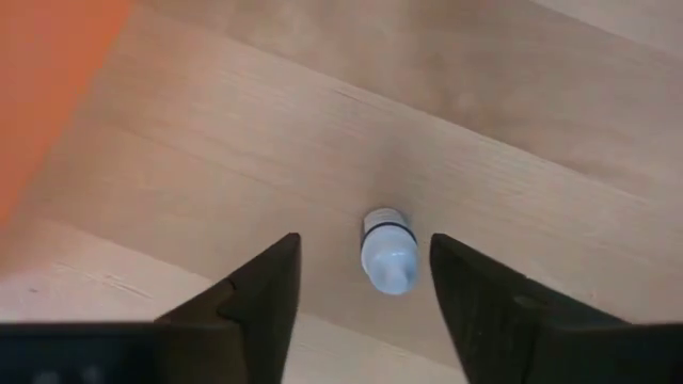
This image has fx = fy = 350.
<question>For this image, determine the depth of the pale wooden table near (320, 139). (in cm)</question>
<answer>Roughly 13 cm from the viewpoint.</answer>
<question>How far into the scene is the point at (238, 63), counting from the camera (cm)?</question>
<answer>13 cm.</answer>
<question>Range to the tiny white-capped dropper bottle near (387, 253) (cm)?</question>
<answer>10 cm or so.</answer>
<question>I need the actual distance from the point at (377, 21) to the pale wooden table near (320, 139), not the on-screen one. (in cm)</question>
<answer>Around 5 cm, point to point.</answer>
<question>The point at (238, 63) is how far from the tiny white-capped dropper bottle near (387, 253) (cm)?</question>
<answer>It comes to 9 cm.</answer>
